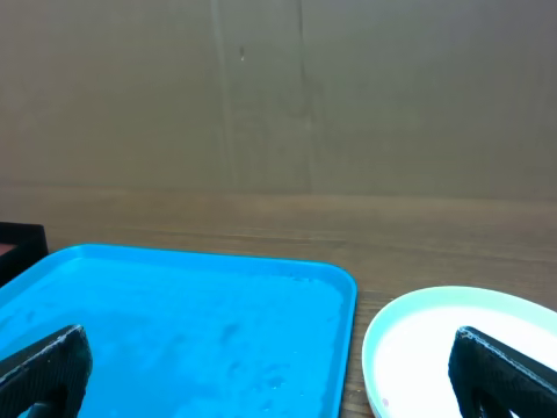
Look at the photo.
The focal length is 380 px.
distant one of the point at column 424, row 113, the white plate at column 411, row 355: The point at column 424, row 113.
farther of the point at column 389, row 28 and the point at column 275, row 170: The point at column 275, row 170.
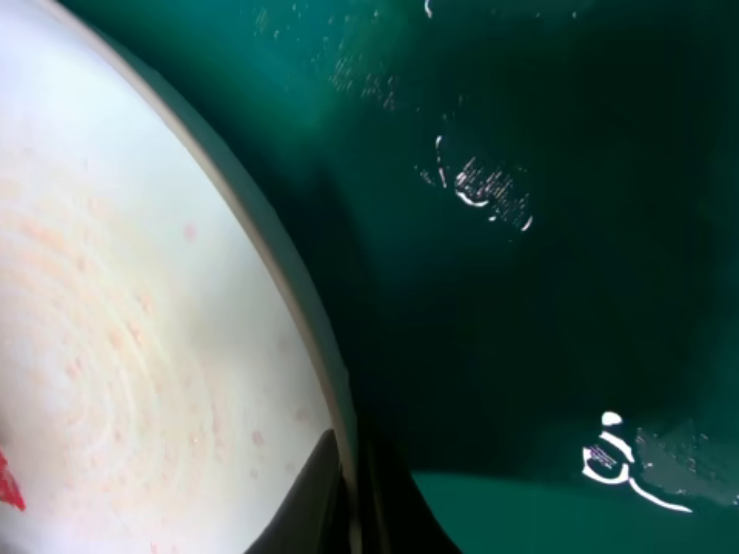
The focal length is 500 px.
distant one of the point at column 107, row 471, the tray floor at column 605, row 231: The point at column 107, row 471.
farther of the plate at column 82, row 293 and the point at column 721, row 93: The plate at column 82, row 293.
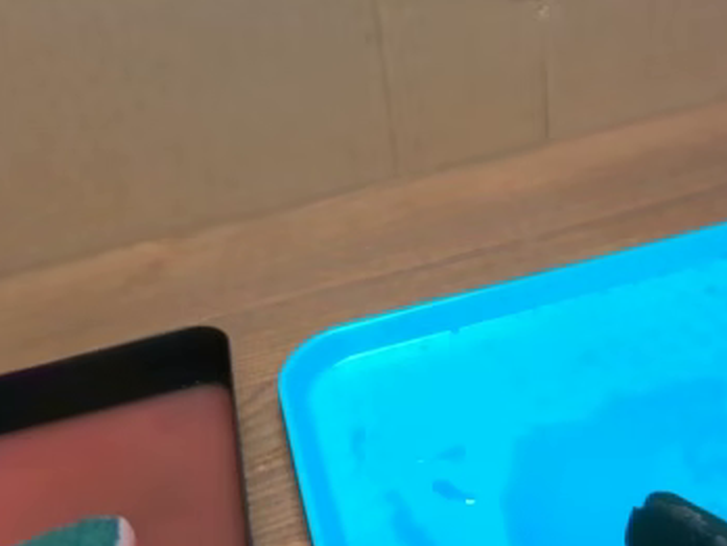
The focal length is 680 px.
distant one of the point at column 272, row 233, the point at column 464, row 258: The point at column 272, row 233.
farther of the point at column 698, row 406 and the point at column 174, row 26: The point at column 174, row 26.
